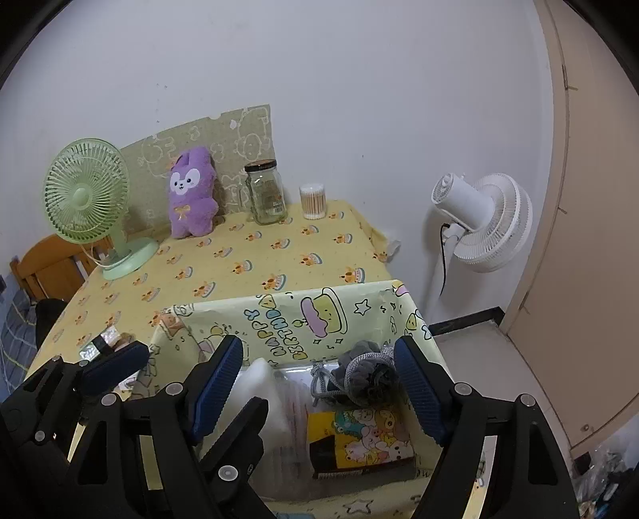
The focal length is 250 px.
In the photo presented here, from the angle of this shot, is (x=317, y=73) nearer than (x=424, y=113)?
Yes

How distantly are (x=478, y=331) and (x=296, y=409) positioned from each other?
51.02 inches

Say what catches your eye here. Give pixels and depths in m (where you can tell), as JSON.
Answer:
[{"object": "glass jar", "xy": [266, 192]}, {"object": "yellow cartoon packet", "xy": [372, 435], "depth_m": 0.148}, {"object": "patterned board", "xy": [248, 132], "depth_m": 0.532}, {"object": "green desk fan", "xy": [86, 196]}, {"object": "grey mesh sponge", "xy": [366, 379]}, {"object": "purple plush rabbit", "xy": [192, 192], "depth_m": 0.504}]

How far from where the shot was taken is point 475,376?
2.975ft

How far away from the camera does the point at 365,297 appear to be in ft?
0.620

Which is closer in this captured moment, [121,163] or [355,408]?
[355,408]

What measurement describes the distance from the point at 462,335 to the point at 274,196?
1.154m

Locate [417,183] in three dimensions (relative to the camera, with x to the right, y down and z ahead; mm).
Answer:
(298, -275, 661)

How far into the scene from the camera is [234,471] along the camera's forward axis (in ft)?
0.204

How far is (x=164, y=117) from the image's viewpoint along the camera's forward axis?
0.458m

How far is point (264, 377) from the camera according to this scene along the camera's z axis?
0.556ft

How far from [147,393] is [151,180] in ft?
2.164

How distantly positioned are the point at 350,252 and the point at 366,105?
42.1 centimetres

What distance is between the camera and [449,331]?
1139 millimetres

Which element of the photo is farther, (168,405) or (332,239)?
(332,239)

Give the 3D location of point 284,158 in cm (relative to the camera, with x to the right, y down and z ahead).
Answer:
(-8.5, -30.3, 58.6)

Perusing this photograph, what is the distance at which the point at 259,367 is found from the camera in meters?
0.176

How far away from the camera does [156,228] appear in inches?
24.08
